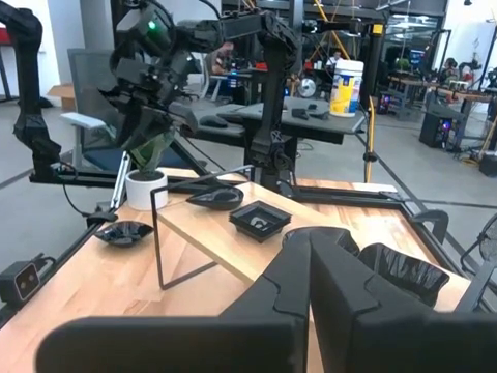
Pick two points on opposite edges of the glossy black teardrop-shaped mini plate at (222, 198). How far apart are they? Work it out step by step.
Physical span ≈ 8.2 cm
Edge pixels: (188, 198), (242, 198)
Span in the image = 242 - 188 = 54 px
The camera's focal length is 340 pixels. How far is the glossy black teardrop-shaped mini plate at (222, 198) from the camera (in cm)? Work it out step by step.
Distance from the camera = focal length × physical span / span in the image = 340 × 8.2 / 54 = 51.6 cm
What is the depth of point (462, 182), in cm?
355.1
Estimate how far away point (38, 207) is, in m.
2.413
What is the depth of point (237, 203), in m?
0.519
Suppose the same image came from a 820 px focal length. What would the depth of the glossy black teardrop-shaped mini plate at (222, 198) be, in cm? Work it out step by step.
Distance from the camera = focal length × physical span / span in the image = 820 × 8.2 / 54 = 124.5 cm
